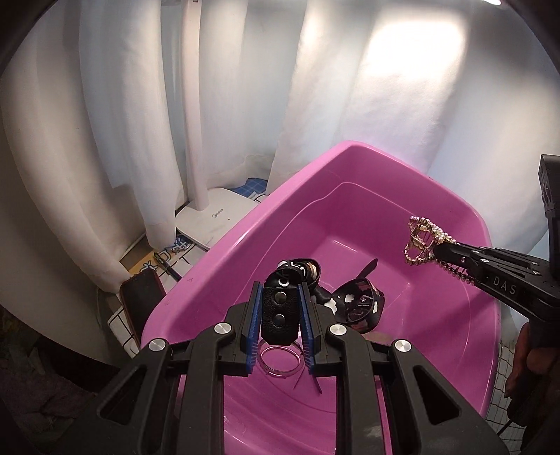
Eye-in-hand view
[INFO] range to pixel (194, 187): 35.2 centimetres
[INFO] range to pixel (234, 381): 22.6 centimetres
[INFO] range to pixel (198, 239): 35.9 centimetres
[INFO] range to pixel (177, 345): 7.0 centimetres
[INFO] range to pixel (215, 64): 22.2 centimetres
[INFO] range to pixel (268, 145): 42.9 centimetres
